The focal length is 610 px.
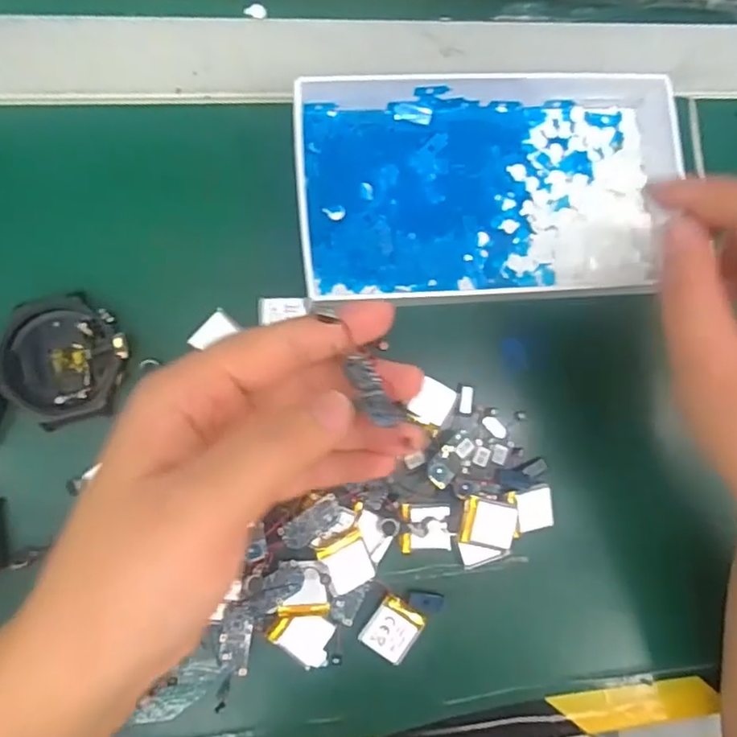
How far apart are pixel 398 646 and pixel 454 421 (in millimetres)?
101

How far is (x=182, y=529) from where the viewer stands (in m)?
0.150

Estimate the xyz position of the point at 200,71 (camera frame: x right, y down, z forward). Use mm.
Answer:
(-77, -137, 279)

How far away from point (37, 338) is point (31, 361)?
1.0 cm

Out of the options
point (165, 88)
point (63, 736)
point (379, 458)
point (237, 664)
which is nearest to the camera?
point (63, 736)

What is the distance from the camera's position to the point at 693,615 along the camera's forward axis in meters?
0.280

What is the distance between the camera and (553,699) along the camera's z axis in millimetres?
276

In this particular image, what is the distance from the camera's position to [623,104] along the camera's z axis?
0.984 ft

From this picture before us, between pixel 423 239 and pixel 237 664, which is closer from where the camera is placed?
pixel 237 664

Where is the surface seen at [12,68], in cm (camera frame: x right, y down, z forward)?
(-16.1, -13.5, 27.3)

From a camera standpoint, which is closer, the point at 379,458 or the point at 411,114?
the point at 379,458

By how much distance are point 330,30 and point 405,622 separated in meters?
0.279

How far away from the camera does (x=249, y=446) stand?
160mm

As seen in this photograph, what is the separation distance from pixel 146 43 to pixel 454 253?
0.169m

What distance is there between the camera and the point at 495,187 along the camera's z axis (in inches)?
11.47

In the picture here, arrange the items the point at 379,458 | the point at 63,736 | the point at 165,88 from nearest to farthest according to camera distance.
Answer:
the point at 63,736, the point at 379,458, the point at 165,88

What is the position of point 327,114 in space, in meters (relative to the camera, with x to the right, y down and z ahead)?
(-0.019, -0.119, 0.284)

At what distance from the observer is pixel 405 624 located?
265 millimetres

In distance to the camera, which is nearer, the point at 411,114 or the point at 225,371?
the point at 225,371

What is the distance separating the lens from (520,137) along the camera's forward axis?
0.964ft

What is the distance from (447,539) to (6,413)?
0.199m

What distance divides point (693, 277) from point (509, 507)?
0.396ft

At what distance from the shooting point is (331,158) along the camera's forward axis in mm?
279
